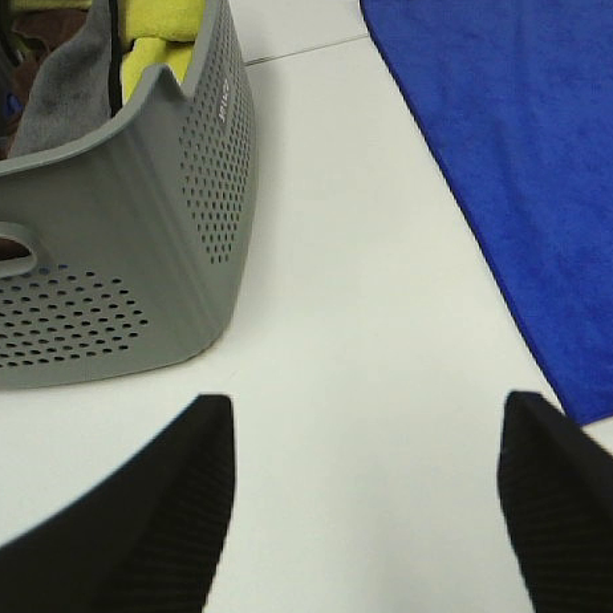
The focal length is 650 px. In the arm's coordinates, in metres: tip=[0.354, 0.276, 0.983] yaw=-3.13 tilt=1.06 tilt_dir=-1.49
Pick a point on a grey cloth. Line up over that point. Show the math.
Grey cloth: pixel (61, 90)
Where the gripper would land: below the picture
Error right in the picture ≈ -0.236 m
Error up in the picture ≈ 0.353 m
Picture right, in the arm's axes = (cos(yaw), sin(yaw)) = (cos(-3.13), sin(-3.13)) = (-1.000, -0.012)
Picture up, in the arm's axes = (-sin(yaw), cos(yaw)) = (0.012, -1.000)
Move = error right × picture right + error up × picture up = -0.236 × (-1.000, -0.012) + 0.353 × (0.012, -1.000) = (0.240, -0.350) m
Target = tip + move = (0.354, 0.276) + (0.240, -0.350) = (0.594, -0.074) m
Length of the move = √(0.240² + (-0.350)²) = 0.424 m
Already lined up (within 0.02 m)? 0.424 ≥ 0.02, so no
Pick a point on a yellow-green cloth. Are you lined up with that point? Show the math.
Yellow-green cloth: pixel (162, 23)
Where the gripper would land: below the picture
Error right in the picture ≈ -0.162 m
Error up in the picture ≈ 0.396 m
Picture right, in the arm's axes = (cos(yaw), sin(yaw)) = (cos(-3.13), sin(-3.13)) = (-1.000, -0.012)
Picture up, in the arm's axes = (-sin(yaw), cos(yaw)) = (0.012, -1.000)
Move = error right × picture right + error up × picture up = -0.162 × (-1.000, -0.012) + 0.396 × (0.012, -1.000) = (0.167, -0.394) m
Target = tip + move = (0.354, 0.276) + (0.167, -0.394) = (0.521, -0.118) m
Length of the move = √(0.167² + (-0.394)²) = 0.428 m
Lined up (within 0.02 m)? 0.428 ≥ 0.02, so no
